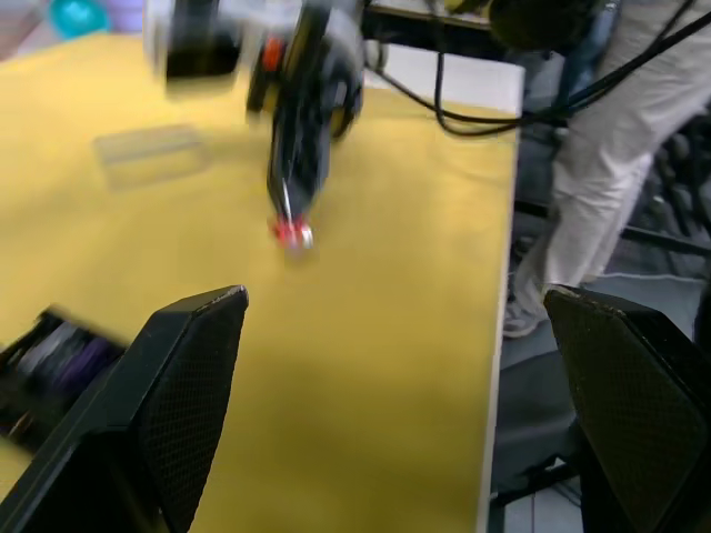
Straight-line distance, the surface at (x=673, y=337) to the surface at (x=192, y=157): 32.6 centimetres.
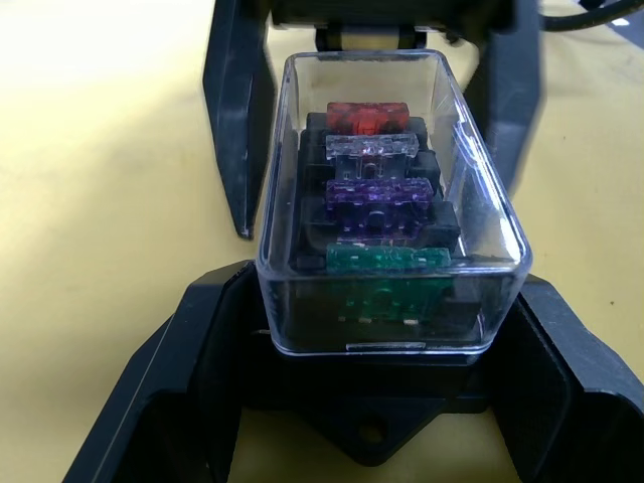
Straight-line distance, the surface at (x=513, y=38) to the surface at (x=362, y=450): 9.7 centimetres.
